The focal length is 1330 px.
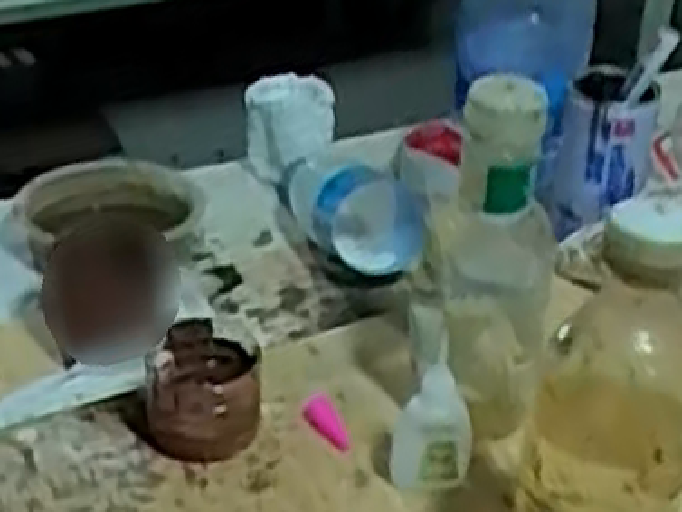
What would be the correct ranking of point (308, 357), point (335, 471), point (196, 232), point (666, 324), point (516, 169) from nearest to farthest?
point (666, 324) < point (516, 169) < point (335, 471) < point (308, 357) < point (196, 232)

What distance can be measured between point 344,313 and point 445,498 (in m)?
0.208

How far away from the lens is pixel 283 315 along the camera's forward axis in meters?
0.861

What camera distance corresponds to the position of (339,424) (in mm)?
740

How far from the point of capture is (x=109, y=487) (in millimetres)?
687

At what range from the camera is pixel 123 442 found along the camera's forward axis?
72.0cm

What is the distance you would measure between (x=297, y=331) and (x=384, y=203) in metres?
0.128

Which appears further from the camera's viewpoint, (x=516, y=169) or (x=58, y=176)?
(x=58, y=176)

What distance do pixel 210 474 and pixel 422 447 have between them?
11.3 cm

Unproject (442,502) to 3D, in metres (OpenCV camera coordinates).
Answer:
(0.053, 0.129, 0.694)

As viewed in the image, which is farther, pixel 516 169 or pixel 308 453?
pixel 308 453

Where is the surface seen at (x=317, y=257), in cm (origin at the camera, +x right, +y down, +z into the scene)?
(-1.6, 0.1, 92.3)

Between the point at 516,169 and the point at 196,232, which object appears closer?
the point at 516,169

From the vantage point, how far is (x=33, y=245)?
2.891 ft

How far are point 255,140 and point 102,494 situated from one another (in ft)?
1.242

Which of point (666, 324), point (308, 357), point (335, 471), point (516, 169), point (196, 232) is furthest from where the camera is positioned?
point (196, 232)

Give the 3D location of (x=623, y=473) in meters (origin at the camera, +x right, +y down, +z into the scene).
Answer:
(0.120, 0.092, 0.563)

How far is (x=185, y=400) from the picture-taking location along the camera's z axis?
26.97 inches

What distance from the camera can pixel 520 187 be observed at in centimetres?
66.1

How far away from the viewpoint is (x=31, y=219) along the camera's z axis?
2.907 feet

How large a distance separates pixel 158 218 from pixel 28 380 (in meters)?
0.211

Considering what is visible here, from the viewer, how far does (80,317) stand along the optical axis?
2.981ft

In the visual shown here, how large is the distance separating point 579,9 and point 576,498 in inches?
21.09
